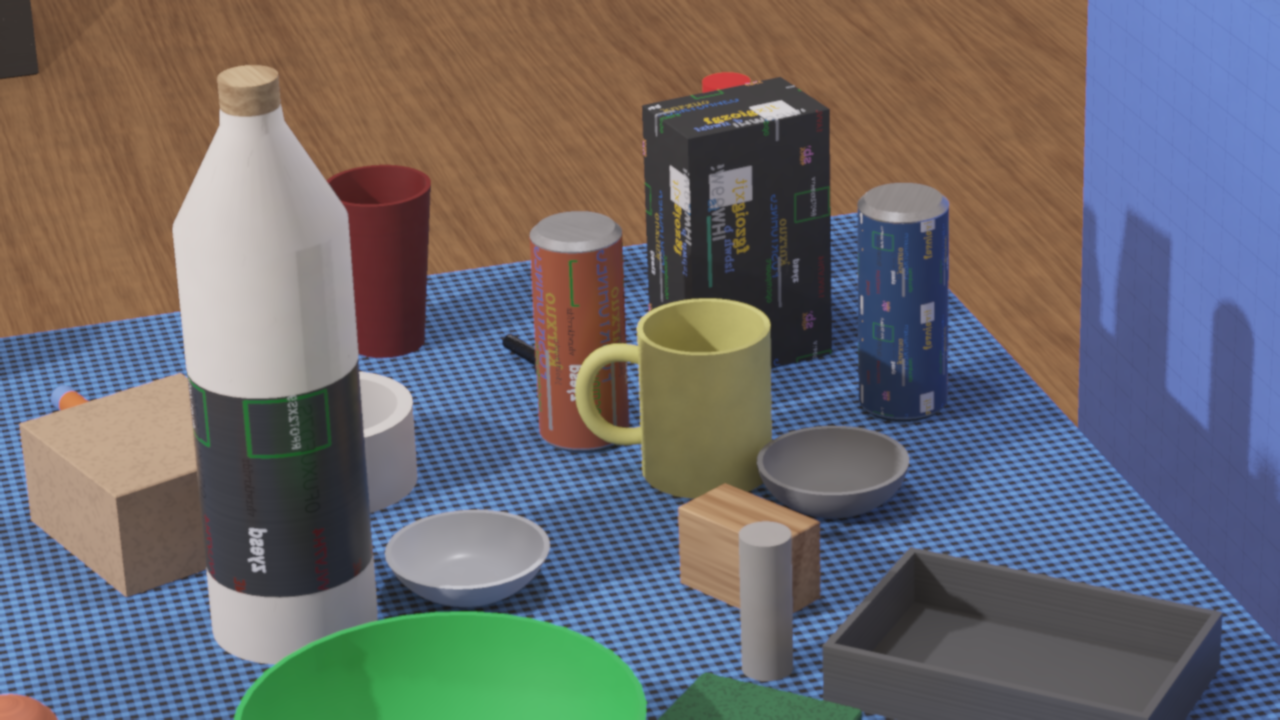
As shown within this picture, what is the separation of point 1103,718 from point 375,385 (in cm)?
52.1

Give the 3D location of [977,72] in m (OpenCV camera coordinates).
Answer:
(0.479, -0.408, 4.863)

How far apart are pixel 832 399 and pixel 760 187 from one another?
0.134 m

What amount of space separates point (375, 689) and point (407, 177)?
1.660ft

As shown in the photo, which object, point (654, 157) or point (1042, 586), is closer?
point (1042, 586)

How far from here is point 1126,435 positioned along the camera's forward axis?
2353 millimetres

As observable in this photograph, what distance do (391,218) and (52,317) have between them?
7.243 feet

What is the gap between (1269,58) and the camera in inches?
80.44

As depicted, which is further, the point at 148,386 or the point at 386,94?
the point at 386,94

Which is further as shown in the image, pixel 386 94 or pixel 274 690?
pixel 386 94

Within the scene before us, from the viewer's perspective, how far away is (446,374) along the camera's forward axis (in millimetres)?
2099

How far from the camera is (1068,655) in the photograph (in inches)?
69.48

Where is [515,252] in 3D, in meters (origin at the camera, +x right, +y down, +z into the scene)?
(-0.158, -0.136, 4.340)

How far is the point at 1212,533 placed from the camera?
87.95 inches

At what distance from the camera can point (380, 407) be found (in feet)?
6.518

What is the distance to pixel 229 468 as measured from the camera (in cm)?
174.5

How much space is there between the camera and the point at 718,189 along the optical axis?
2024 mm
